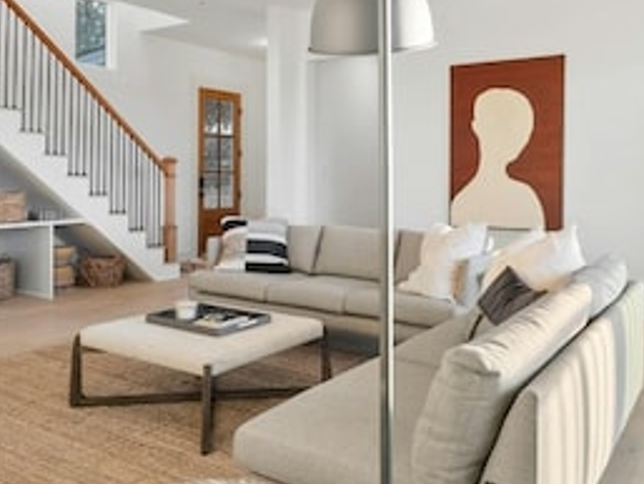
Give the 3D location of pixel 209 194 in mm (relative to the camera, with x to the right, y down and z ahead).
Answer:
(-1511, -668, 8947)

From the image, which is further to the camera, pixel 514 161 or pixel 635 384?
pixel 514 161

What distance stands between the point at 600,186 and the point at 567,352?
12.4ft

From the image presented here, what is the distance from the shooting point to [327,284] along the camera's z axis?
440 cm

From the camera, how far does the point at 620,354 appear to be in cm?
244

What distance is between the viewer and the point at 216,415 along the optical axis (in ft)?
10.7

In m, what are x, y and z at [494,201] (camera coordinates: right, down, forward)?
(1.46, -0.37, 5.77)

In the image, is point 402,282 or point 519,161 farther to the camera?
point 519,161

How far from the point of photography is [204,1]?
6.40 m

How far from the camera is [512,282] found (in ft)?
9.63

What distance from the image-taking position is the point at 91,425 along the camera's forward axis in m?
3.12

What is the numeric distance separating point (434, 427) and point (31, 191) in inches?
237

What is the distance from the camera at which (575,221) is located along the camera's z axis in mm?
5416

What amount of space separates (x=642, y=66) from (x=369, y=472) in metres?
4.40

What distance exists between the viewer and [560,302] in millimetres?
2148

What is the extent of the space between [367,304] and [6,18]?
4.47 meters

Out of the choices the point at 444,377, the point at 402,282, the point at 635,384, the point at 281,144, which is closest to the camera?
the point at 444,377

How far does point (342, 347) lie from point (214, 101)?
5.47m

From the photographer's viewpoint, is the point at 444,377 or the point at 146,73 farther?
the point at 146,73

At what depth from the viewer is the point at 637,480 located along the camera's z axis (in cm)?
263

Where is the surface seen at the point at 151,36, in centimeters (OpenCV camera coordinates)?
(-209, -254, 803)

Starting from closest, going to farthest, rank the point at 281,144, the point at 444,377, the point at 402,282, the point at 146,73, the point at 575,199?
the point at 444,377 < the point at 402,282 < the point at 575,199 < the point at 281,144 < the point at 146,73

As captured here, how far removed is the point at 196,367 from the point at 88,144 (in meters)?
4.41
